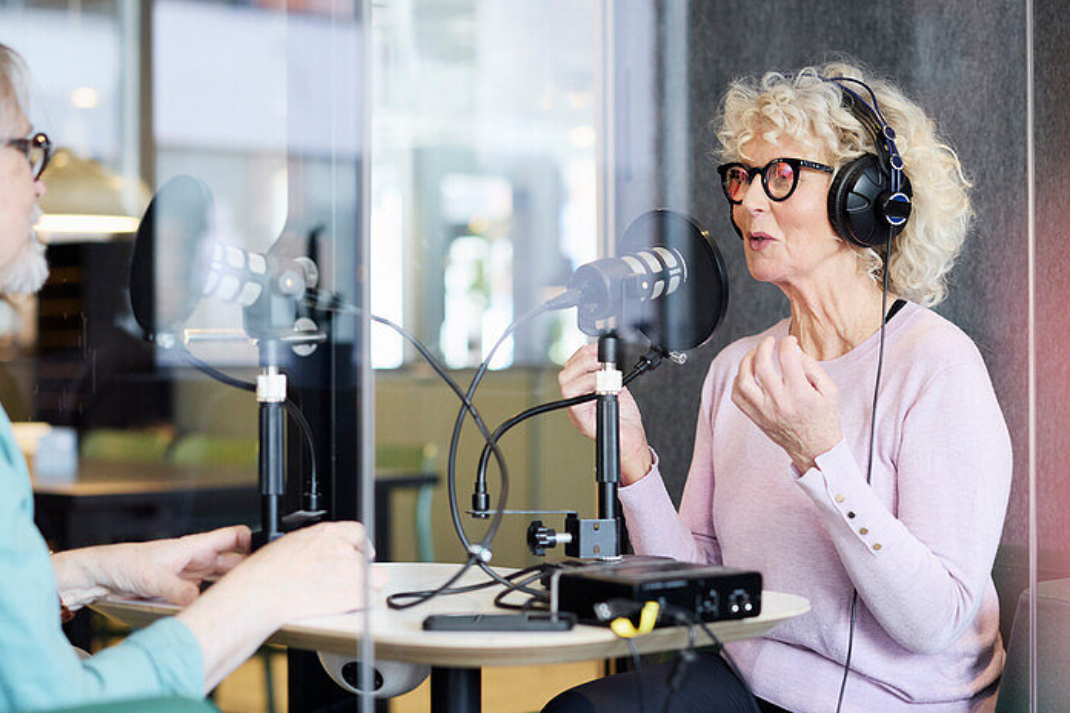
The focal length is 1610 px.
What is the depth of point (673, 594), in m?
1.579
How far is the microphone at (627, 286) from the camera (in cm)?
194.7
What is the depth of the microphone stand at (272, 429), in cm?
181.6
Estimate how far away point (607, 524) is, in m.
1.810
